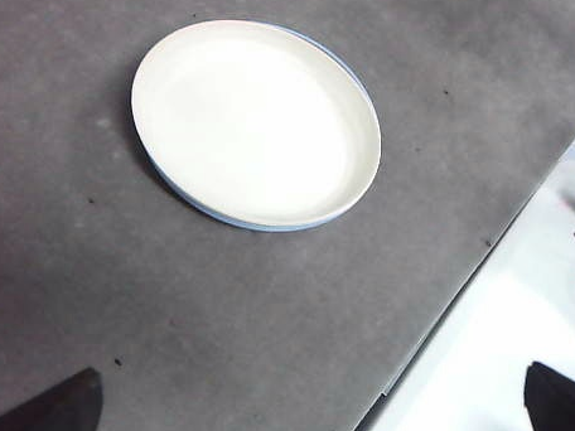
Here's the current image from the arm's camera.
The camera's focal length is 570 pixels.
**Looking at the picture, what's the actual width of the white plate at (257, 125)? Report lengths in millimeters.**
202

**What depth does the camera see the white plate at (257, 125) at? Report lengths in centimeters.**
48.3

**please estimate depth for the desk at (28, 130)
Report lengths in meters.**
0.433

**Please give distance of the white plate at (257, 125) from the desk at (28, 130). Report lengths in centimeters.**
17.5

